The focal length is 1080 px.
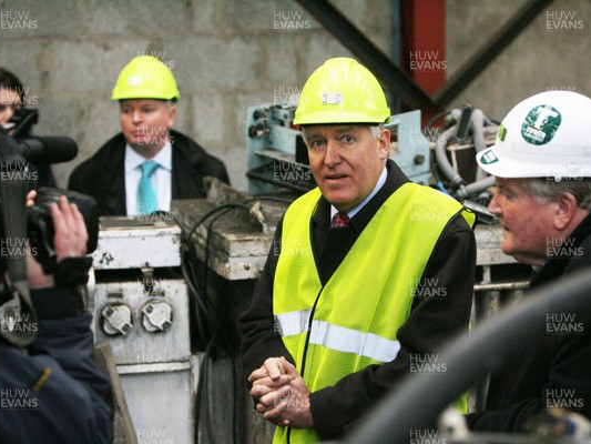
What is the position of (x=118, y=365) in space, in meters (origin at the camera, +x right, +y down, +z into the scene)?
(-0.71, 0.58, 4.35)

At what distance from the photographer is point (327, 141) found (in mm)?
3562

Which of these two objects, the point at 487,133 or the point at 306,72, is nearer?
the point at 487,133

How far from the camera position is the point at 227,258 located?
4.27 meters

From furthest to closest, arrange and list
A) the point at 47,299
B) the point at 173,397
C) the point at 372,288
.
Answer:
the point at 173,397 > the point at 372,288 > the point at 47,299

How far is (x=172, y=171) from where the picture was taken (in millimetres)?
5874

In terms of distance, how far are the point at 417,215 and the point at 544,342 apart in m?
0.79

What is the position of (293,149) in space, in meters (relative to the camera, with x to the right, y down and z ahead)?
(-0.01, -0.36, 5.32)

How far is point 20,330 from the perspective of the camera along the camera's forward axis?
2.81m

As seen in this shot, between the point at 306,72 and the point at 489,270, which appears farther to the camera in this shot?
the point at 306,72

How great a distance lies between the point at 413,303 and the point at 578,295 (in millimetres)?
1906

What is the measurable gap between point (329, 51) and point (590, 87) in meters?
2.33

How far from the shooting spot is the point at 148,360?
14.4 ft

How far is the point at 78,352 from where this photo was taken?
2.90m

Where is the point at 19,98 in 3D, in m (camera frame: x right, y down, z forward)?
(-1.48, -0.66, 5.78)

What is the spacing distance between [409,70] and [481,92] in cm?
68

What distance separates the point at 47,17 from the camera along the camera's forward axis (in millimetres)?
7563

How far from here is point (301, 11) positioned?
8.08 m

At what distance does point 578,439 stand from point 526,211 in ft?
5.86

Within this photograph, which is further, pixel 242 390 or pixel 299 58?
pixel 299 58

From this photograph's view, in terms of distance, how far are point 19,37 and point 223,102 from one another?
152 centimetres

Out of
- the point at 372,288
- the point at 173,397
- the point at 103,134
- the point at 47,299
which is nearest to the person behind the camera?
the point at 47,299

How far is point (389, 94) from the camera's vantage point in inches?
327
